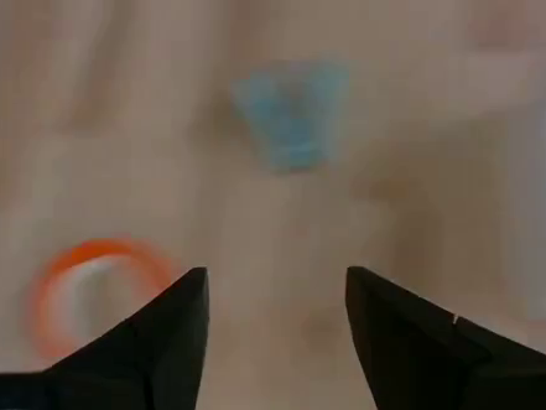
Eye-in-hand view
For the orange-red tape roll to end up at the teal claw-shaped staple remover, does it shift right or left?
right
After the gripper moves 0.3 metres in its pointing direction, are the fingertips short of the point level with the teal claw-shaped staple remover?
no
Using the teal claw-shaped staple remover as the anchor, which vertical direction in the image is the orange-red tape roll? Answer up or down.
down
